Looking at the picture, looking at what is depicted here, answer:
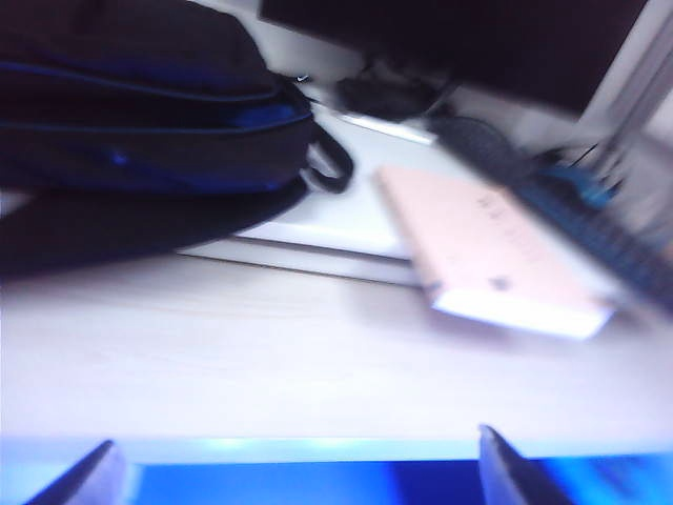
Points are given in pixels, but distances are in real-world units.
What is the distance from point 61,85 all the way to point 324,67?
528mm

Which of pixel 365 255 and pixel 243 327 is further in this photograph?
pixel 365 255

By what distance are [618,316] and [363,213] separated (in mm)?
382

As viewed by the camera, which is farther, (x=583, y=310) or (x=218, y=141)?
(x=583, y=310)

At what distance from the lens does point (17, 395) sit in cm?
25.1

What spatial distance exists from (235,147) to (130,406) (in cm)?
16.7

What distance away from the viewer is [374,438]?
0.316 meters

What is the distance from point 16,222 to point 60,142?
2.01 inches

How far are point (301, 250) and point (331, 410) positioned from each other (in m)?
0.140

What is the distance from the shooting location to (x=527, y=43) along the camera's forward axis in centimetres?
69.1

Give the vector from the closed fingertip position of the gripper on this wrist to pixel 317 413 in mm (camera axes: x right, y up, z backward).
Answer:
(-9, -67, -219)

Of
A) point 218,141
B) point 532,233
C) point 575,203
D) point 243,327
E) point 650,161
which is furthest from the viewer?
point 650,161

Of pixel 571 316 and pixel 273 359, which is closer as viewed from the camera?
pixel 273 359

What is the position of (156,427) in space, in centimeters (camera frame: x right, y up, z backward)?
(-10.5, -9.6, -26.6)

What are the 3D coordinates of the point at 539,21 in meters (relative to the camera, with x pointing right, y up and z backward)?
(0.274, 0.327, -0.675)

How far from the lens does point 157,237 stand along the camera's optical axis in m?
0.302

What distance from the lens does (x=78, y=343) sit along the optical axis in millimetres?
289

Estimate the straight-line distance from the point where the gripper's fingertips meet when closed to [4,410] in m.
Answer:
0.225

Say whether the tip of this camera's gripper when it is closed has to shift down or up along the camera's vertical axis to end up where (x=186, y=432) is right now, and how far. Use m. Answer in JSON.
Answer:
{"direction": "down", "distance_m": 0.063}

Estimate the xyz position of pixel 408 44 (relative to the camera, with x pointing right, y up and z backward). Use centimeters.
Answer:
(8.7, 29.0, -66.4)

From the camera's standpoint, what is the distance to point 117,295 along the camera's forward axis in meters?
0.331

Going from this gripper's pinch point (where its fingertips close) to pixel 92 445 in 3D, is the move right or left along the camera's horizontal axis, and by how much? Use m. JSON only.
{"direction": "left", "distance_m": 0.121}

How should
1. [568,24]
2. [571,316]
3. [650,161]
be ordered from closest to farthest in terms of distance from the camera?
[571,316] < [568,24] < [650,161]

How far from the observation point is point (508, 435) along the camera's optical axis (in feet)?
1.200

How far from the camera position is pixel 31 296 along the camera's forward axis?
30.4 centimetres

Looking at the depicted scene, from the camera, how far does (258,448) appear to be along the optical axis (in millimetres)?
286

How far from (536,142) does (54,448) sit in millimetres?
912
